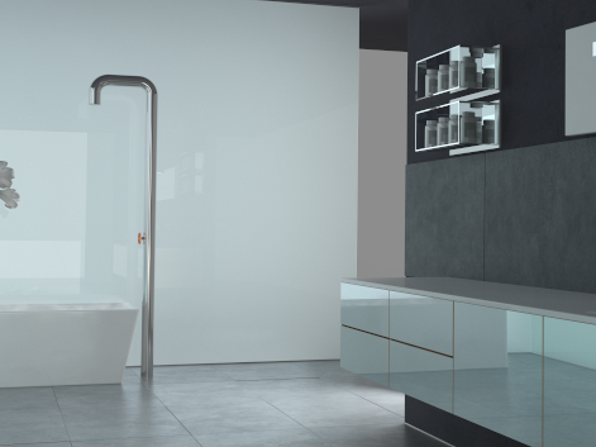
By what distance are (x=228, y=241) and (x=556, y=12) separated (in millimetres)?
6319

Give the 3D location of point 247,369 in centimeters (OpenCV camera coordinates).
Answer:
(-49, 143, 1123)

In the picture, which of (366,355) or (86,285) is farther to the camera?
(86,285)

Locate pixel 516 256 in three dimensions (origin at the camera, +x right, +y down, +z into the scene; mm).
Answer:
(1234, 187, 6256)

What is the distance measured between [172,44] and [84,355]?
10.9 ft

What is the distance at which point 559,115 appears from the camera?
5800 millimetres

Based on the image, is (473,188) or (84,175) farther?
(84,175)

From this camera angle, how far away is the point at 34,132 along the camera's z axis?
1120 cm

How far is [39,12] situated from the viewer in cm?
1122

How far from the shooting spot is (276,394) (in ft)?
31.3

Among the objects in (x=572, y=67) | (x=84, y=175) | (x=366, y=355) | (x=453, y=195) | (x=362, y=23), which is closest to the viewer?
(x=572, y=67)

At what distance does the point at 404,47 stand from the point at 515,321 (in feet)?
34.3

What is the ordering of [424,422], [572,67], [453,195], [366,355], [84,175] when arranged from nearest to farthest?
[572,67] → [366,355] → [453,195] → [424,422] → [84,175]

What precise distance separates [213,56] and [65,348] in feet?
11.1

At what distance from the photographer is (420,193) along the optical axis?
7.76m

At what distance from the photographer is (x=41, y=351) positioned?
10.1 m

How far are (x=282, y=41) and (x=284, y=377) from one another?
3.58 metres

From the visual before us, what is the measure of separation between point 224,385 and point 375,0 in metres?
4.34

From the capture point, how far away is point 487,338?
4.89 m

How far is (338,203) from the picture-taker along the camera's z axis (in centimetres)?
1197

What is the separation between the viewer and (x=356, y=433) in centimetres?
769

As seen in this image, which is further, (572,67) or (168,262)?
(168,262)

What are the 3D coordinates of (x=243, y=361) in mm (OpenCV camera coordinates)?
(-548, 1415, 11714)
